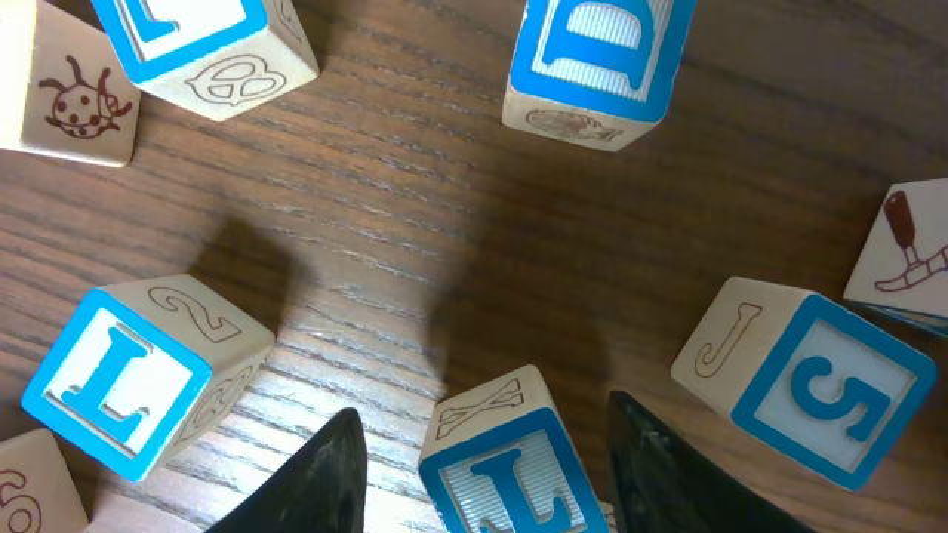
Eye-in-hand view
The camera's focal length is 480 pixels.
Where does the white block at pixel 899,274 sit relative to the end effector, in its frame, along all three axes?
9.4 centimeters to the right, 2.6 centimeters up, 2.3 centimeters forward
How should I move — left/right, up/down — so the gripper aims at the pale yellow-faced cube at pixel 70,96?
8.5 centimeters to the left, 6.1 centimeters up
tcp to the pale yellow-faced cube at pixel 70,96 along the approach axis, how far
3.4 centimeters
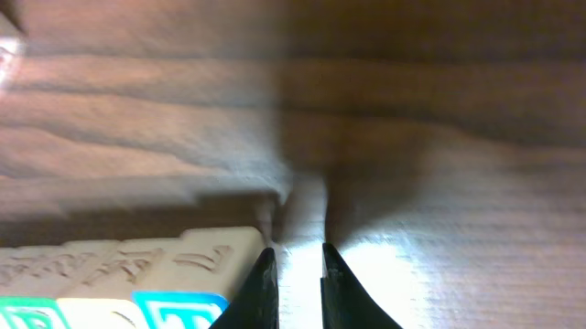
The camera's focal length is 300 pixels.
Where does the green block at pixel 31,313 sit relative to the end effector, in its frame, along all three axes?
8.5 centimeters to the left, 1.5 centimeters down, 0.4 centimeters back
tcp to the pale yellow-faced cube at pixel 80,256 along the approach axis, how far
1.5 centimeters
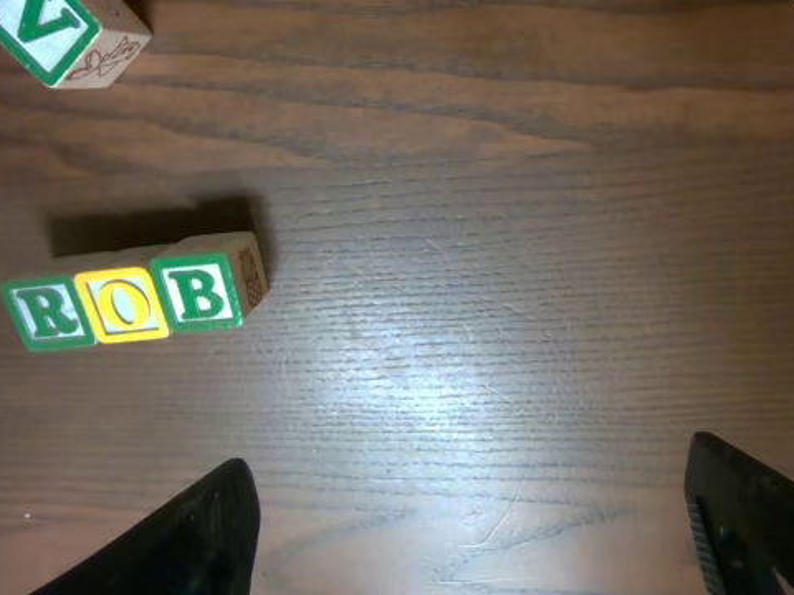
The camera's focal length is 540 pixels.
Where does the cube at pixel 73,40 sit relative to the end effector, in its frame, along all three axes?
12.2 centimeters to the left, 7.5 centimeters up, 11.5 centimeters forward
tcp to the green block at pixel 40,298 along the approach axis, how far
11.1 centimeters
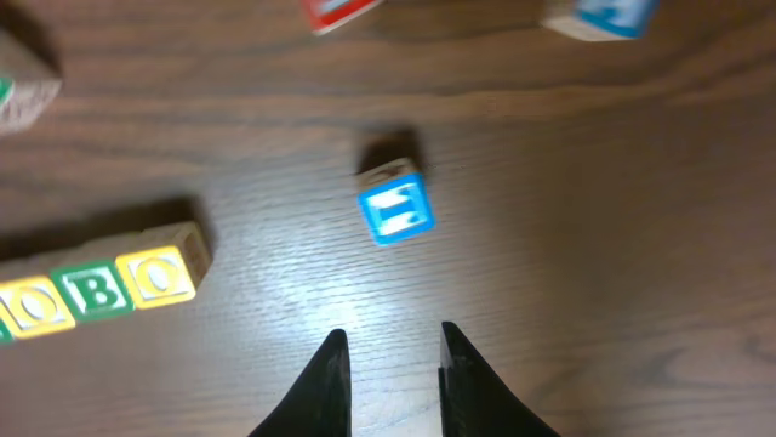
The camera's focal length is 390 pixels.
tcp to the green block at pixel 90,284 along the approach axis, how far
8.2 centimeters
